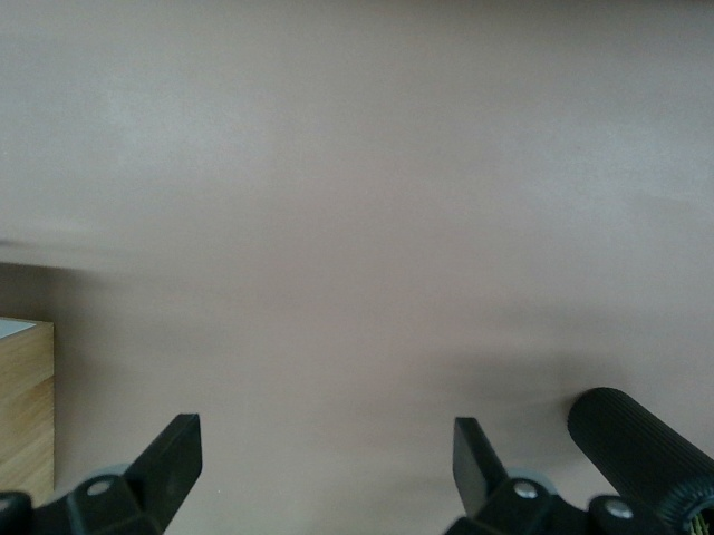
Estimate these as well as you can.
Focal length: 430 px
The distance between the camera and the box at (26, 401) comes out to 532 millimeters.
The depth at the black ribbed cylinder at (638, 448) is 452 millimeters.
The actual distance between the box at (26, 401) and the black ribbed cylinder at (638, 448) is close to 715 millimeters.
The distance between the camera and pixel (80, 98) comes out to 521 millimeters.
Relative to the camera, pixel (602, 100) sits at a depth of 511 millimeters.
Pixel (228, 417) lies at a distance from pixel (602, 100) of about 625 millimeters.
